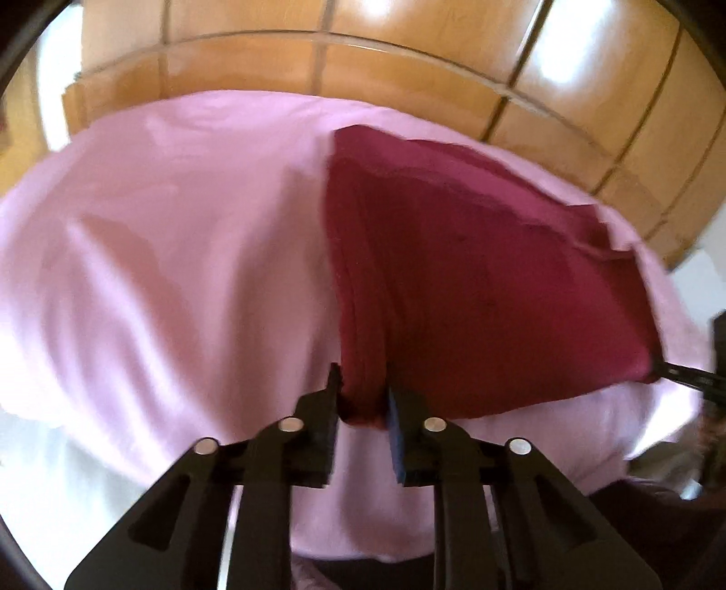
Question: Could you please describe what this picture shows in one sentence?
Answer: A black gripper is holding the edge of a dark red piece of fabric that lies on a pink-covered surface, with glossy tan panels behind it.

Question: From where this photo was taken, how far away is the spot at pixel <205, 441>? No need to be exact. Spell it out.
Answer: sixty-two millimetres

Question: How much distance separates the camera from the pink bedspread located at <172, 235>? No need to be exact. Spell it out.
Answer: one hundred ninety-eight millimetres

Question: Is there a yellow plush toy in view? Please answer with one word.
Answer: No

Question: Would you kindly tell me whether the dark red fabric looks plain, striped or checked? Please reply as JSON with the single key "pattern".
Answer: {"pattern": "plain"}

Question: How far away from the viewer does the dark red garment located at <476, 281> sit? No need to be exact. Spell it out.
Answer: one hundred eighty millimetres

